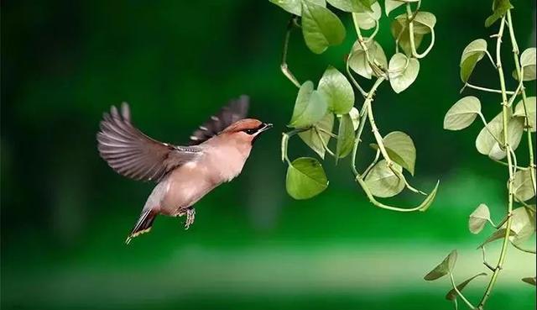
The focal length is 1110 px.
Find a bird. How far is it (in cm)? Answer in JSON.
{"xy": [179, 160], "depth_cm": 98.4}
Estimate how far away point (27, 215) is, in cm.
133.9
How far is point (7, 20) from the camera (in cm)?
133.9
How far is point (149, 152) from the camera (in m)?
0.972
